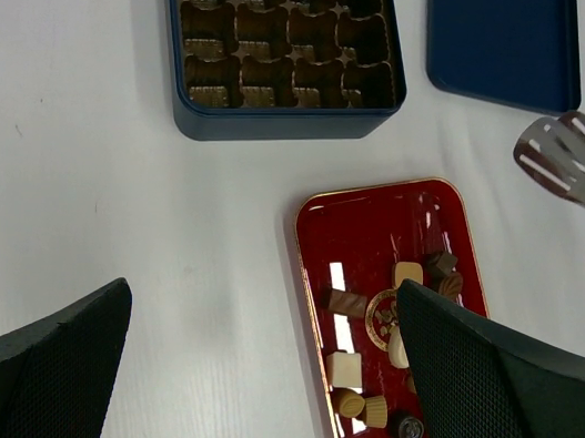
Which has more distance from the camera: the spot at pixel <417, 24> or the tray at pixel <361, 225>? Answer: The spot at pixel <417, 24>, it's more distant.
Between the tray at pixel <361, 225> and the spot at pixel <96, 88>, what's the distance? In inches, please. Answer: Somewhere around 9.7in.
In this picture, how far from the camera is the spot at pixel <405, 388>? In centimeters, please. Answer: Close to 37.4cm.
